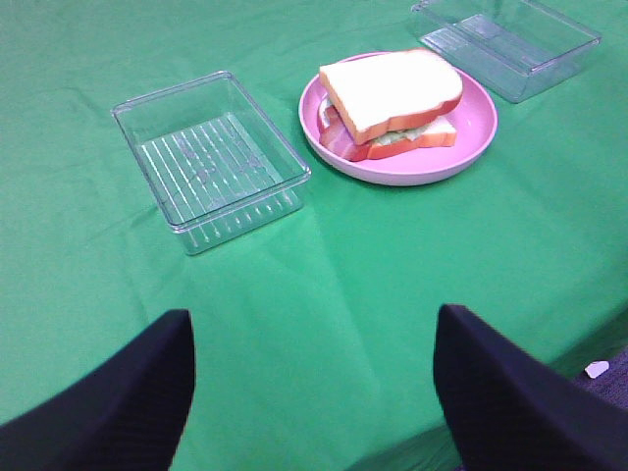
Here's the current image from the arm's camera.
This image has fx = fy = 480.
In the eye-in-hand camera, how far vertically is the sandwich at pixel [387, 103] from the gripper's approach line? No need to be exact. -> 3 mm up
How far should the hand move laterally to line up with the sandwich at pixel [387, 103]? No need to be exact. -> 82 mm right
510 mm forward along the gripper axis — would that still leave it short of the sandwich at pixel [387, 103]? -> No
